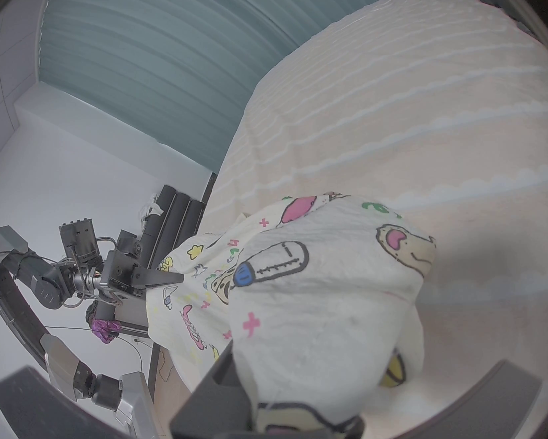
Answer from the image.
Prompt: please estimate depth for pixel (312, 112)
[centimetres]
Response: 30.8cm

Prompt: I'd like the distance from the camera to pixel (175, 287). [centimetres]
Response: 18.3cm

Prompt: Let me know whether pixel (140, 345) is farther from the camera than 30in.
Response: yes

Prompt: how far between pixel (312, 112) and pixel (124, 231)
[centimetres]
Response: 182.4cm

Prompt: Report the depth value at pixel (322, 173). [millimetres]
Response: 218mm

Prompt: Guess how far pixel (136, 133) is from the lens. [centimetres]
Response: 147.1cm

